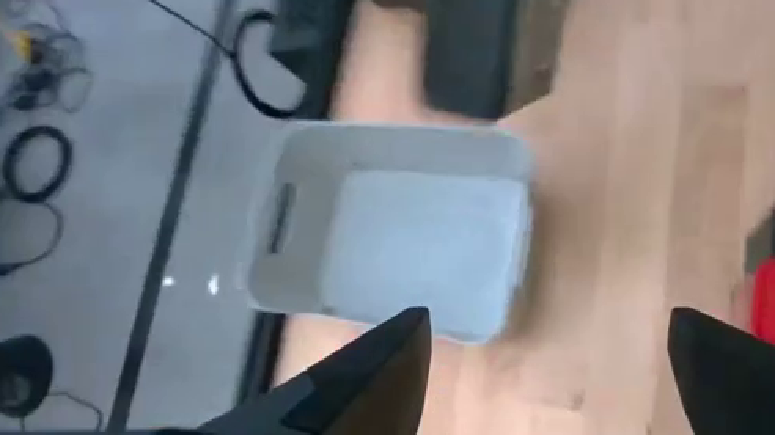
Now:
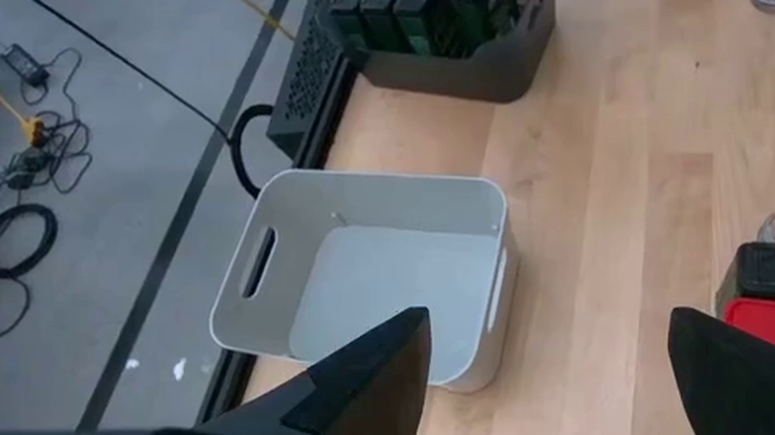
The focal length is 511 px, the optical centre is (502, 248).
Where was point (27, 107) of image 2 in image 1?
[11, 20]
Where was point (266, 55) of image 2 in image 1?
out of view
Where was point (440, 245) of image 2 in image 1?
[461, 190]
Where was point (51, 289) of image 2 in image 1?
[79, 212]
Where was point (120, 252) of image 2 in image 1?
[137, 172]
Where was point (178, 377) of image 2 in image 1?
[214, 293]
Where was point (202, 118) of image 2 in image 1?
[193, 29]
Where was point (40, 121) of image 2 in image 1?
[28, 35]
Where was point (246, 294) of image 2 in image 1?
[271, 250]
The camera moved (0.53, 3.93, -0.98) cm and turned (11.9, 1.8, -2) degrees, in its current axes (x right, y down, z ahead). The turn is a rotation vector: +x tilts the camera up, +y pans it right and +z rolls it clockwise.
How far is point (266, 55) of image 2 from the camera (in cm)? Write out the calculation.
Same point in image 1: out of view, so can't triangulate
Depth by eye ≈ 195.5 cm
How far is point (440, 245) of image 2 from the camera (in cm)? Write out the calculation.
Same point in image 1: (461, 190)
Lens distortion: small
Without the rotation = (461, 190) rotated by (-11.9, -1.8, 2) degrees = (445, 295)
Disparity in y = 295 − 245 = 50 px
Pixels from centre = 295 − 248 = 47 px
Depth = (focal length × move down − pixels from centre × move ahead) ÷ disparity = (511 × 3.93 − 47 × (-0.98)) ÷ 50 = (2008.23 − (-46.06)) ÷ 50 = 2054.29 ÷ 50 = 41.1 cm
